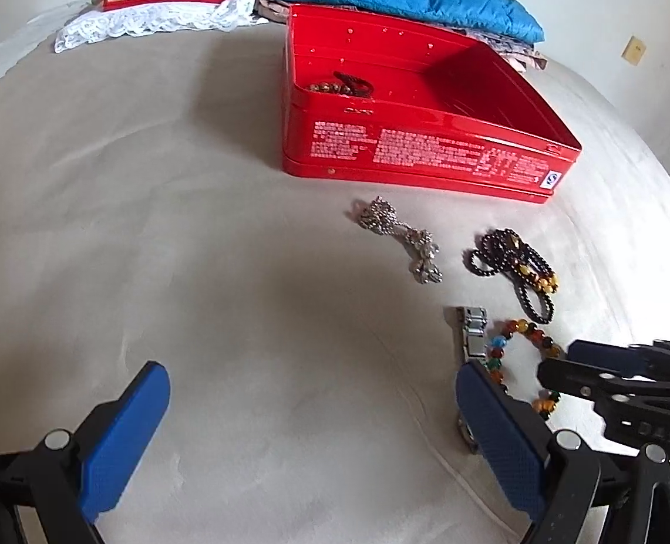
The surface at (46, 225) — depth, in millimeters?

188

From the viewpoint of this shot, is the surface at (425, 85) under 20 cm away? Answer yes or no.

no

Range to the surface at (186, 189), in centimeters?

22.6

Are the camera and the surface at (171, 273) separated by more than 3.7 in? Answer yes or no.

yes

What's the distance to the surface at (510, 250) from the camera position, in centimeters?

24.2

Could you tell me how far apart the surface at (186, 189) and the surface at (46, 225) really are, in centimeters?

10.6

